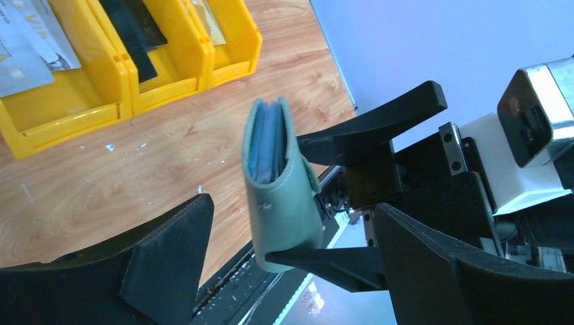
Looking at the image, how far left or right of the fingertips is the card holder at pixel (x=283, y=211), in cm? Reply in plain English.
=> I'd say 0.4 cm to the left.
